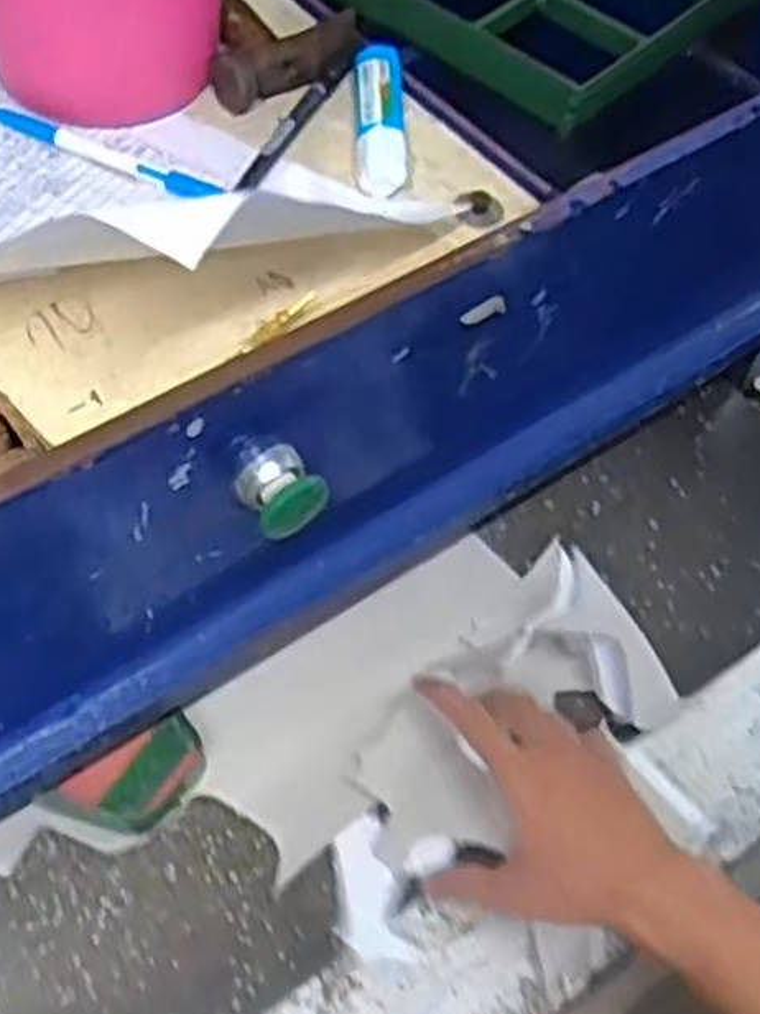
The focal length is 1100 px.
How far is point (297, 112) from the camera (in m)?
0.546
